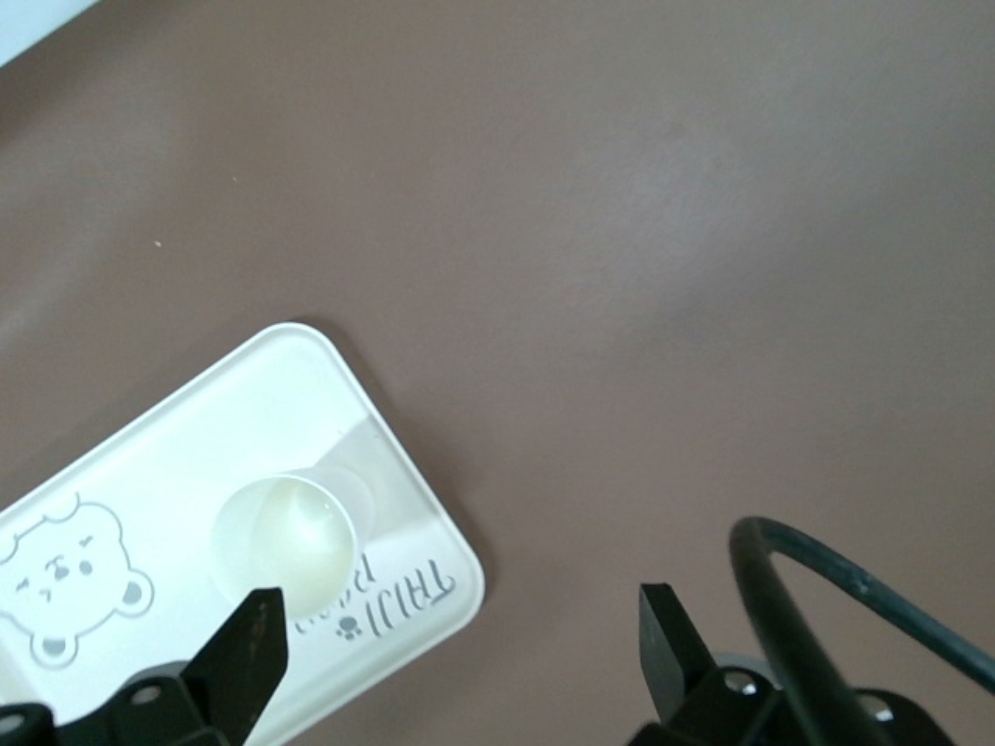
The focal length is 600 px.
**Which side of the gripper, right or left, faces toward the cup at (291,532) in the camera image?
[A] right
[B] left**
B

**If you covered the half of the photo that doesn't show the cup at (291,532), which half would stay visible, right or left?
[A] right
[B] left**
B

